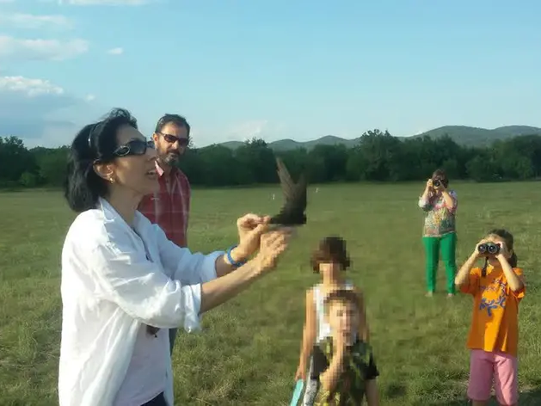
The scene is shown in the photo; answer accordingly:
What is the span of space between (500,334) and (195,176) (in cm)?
235

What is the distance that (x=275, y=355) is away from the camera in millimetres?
6183

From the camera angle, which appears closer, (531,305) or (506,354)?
(506,354)

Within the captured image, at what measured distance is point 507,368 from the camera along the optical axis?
179 inches

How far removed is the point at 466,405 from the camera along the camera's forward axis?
5.32 metres

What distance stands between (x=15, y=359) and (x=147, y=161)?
489cm

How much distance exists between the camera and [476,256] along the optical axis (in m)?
4.60

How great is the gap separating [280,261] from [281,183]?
0.30 meters

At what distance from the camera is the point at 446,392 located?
559 cm

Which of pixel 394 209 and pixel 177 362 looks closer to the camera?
pixel 394 209

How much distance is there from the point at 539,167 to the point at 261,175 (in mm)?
11722

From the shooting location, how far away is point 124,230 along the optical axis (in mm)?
2365

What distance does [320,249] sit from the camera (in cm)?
281

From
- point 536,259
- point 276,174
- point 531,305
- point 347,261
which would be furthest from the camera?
point 536,259

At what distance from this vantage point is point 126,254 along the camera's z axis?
88.7 inches

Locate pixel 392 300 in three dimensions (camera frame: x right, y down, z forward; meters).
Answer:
(0.82, 0.66, 4.45)

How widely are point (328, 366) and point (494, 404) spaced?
8.01 feet

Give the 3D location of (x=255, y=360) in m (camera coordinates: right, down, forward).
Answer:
(-0.15, 1.51, 6.29)

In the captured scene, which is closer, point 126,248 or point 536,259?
point 126,248

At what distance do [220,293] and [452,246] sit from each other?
7.33 metres

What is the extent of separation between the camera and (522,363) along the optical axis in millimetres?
6128

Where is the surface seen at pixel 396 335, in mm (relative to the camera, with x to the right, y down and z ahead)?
(1179, 1231, 6144)

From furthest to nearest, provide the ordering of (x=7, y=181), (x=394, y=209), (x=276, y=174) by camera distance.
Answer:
(x=7, y=181)
(x=394, y=209)
(x=276, y=174)
